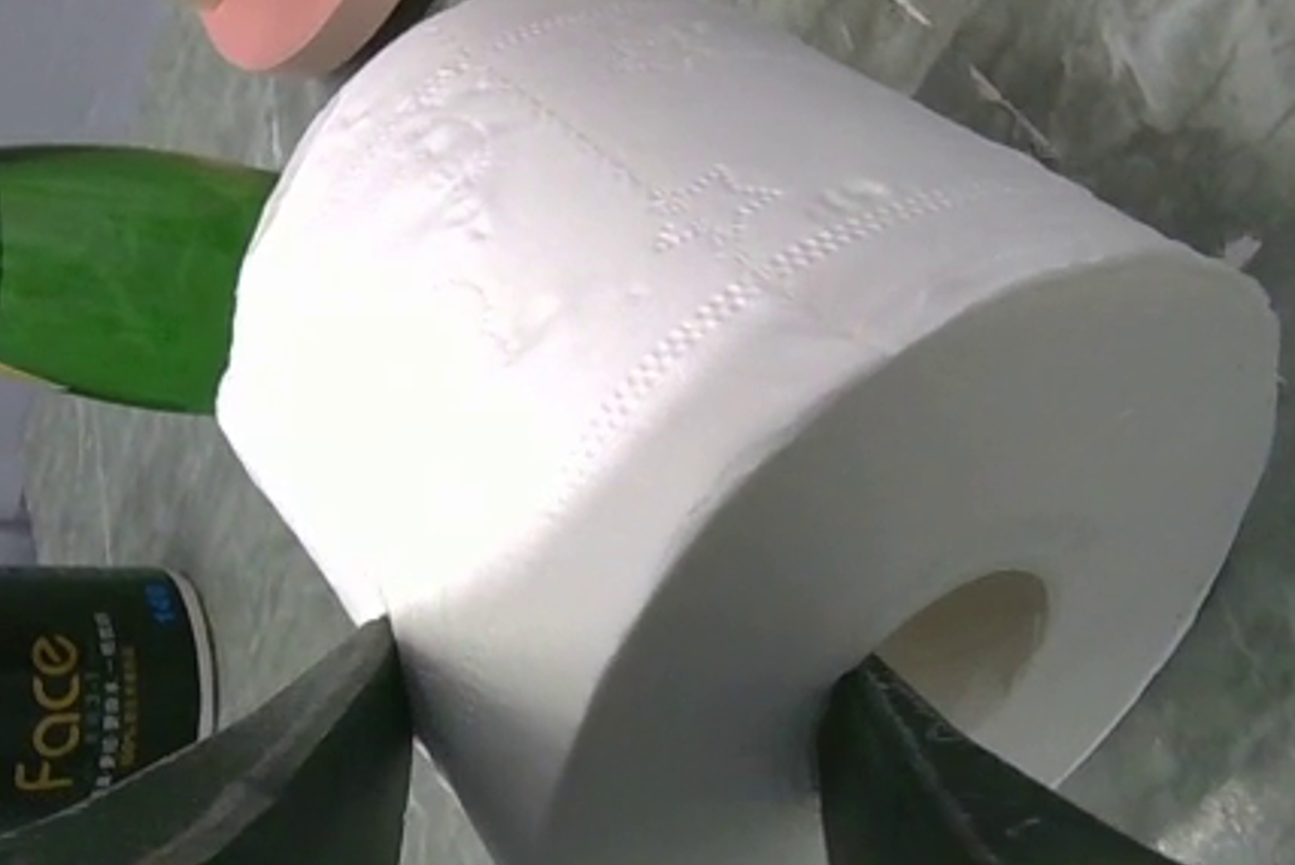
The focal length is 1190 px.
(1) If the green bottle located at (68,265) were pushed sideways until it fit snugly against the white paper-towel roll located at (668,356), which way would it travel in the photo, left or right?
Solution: right
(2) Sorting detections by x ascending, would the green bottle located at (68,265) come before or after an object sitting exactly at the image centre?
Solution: before
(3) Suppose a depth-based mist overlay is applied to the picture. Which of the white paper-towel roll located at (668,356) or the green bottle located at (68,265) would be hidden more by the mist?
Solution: the green bottle
